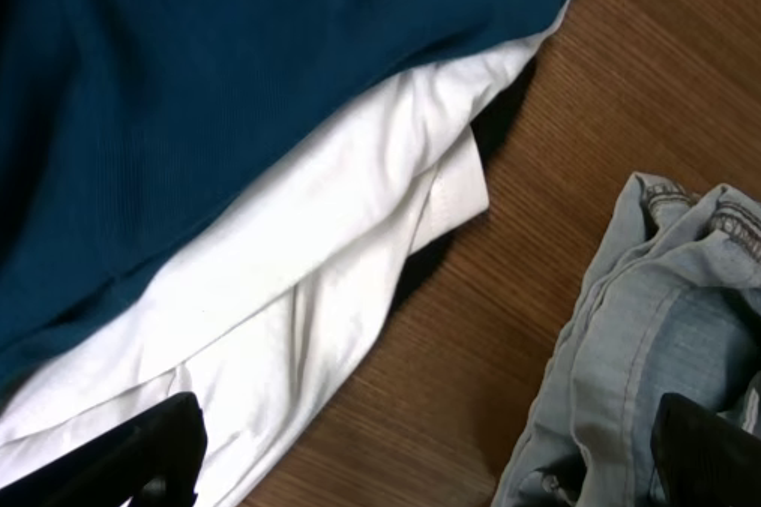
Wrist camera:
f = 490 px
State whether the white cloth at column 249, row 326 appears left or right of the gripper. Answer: Left
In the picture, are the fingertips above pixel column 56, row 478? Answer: Yes
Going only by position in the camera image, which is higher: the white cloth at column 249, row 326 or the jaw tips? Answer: The white cloth at column 249, row 326
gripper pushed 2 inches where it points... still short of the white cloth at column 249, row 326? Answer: Yes
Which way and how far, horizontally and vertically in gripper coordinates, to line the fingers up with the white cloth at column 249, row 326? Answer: 2.4 inches left; 1.0 inches down
